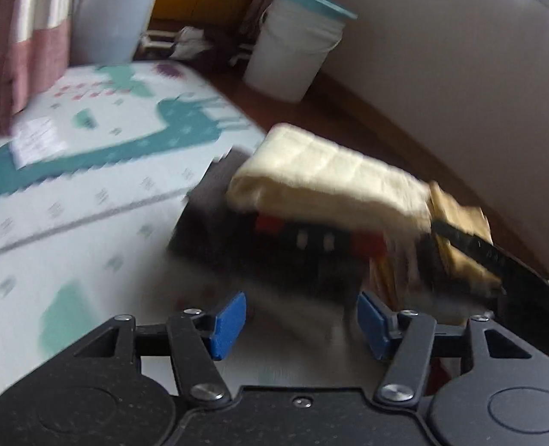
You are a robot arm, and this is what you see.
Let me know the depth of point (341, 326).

21.2 in

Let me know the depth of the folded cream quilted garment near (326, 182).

15.0 in

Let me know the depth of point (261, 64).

46.0 in

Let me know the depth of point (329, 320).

20.4 in

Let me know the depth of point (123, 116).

28.0 in

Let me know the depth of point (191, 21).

51.1 in

